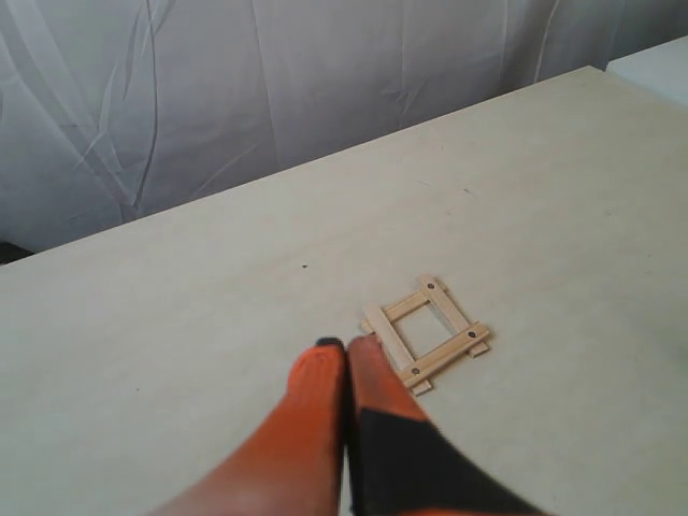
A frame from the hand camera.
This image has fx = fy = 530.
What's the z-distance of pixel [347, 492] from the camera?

0.439 m

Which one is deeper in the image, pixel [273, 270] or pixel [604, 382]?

pixel [273, 270]

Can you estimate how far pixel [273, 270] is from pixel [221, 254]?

0.074 m

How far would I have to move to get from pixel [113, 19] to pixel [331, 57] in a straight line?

0.327 m

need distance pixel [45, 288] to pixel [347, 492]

0.429 m

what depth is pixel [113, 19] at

0.681 m

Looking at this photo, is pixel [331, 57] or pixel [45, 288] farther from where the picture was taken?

pixel [331, 57]

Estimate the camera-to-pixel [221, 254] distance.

0.663 m

